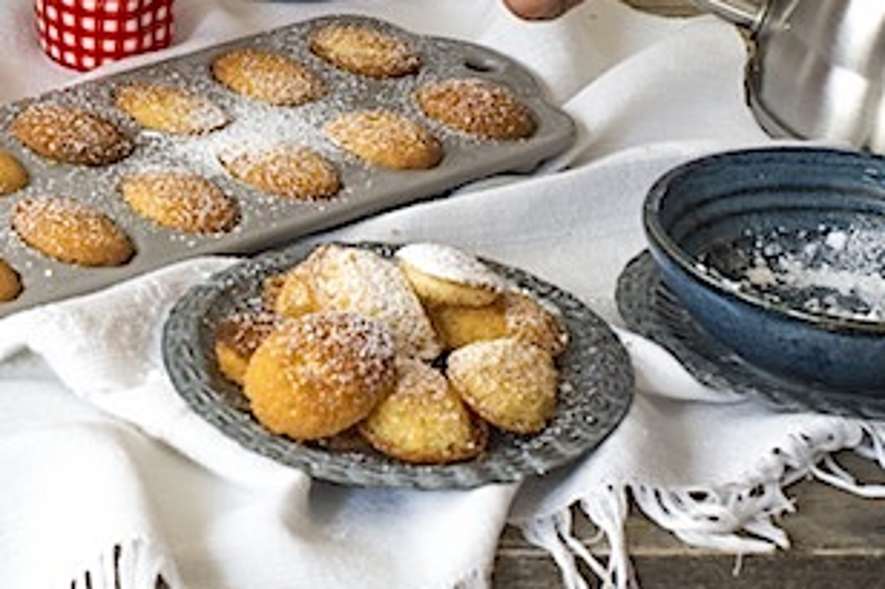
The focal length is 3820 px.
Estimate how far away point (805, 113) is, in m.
1.44
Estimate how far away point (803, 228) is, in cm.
132.0
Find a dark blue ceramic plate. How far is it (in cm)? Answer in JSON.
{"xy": [357, 461], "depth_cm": 120.2}
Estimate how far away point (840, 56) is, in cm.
142.2
